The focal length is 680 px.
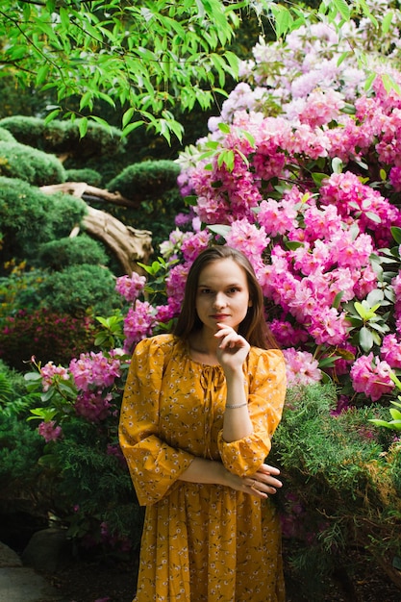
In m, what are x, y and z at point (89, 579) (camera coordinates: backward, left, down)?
(-2.98, 0.48, 1.21)

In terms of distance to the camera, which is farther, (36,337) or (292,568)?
(36,337)

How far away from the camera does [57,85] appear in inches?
124

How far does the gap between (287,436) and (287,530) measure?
42 cm

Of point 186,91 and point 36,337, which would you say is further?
point 36,337

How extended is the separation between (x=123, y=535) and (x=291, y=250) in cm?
123

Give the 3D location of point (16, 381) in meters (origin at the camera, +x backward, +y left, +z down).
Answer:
(-4.54, 1.22, 0.53)

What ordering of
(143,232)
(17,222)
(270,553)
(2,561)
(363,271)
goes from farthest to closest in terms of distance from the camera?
(143,232) > (17,222) > (2,561) > (363,271) > (270,553)

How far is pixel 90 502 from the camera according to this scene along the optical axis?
259 cm

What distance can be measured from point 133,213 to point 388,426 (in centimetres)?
860

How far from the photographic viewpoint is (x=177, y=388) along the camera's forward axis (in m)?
1.85

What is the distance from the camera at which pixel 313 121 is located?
2.78 meters

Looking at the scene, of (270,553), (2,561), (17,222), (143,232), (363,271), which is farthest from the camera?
(143,232)

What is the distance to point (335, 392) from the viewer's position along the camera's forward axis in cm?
211

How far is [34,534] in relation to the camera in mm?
3377

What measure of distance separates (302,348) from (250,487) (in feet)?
2.69

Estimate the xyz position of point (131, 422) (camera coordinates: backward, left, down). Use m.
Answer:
(-1.86, 0.19, 0.33)

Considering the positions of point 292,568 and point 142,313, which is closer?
point 292,568

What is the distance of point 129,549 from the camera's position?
3.05 meters

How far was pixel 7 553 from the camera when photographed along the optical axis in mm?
3055

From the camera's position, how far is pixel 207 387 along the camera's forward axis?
1.86 meters

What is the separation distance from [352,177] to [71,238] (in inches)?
173

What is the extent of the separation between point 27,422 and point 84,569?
1171mm
